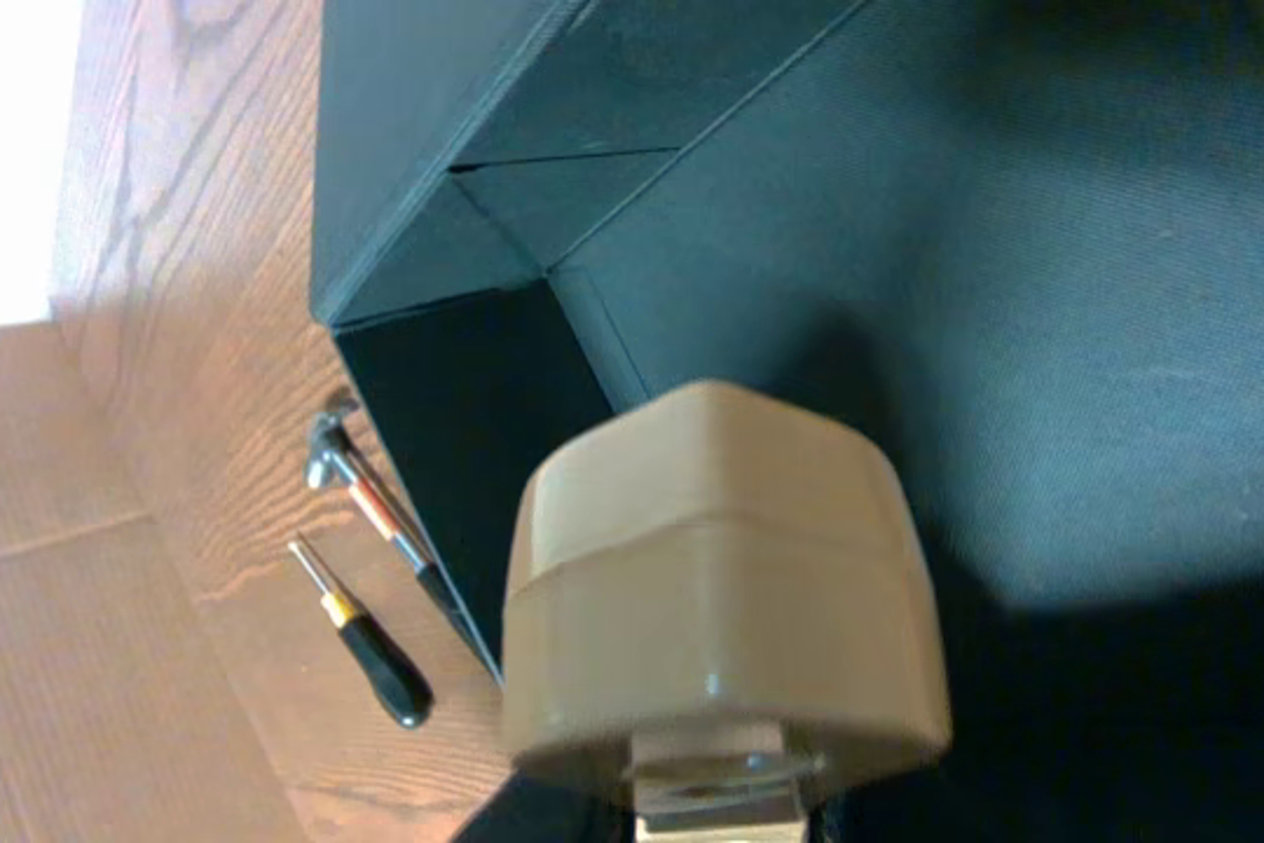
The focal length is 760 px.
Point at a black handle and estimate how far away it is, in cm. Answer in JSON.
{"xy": [403, 691], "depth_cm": 42.8}
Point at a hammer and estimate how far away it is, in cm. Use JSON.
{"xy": [335, 460], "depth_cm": 39.1}
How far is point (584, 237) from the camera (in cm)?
23.2
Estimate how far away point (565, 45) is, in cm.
12.9
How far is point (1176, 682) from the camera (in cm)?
16.5
